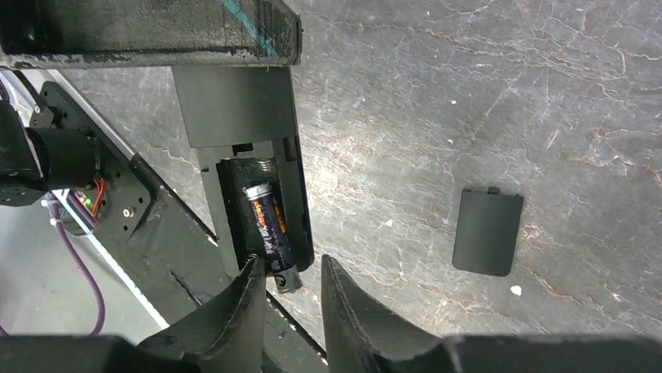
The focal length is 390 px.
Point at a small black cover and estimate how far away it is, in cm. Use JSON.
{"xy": [487, 231], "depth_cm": 26.7}
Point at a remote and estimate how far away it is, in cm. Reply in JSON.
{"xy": [245, 109], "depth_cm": 12.7}
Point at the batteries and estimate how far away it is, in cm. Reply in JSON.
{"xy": [269, 227], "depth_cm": 14.4}
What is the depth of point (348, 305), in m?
0.096
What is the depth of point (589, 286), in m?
0.250
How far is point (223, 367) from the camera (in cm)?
5.9
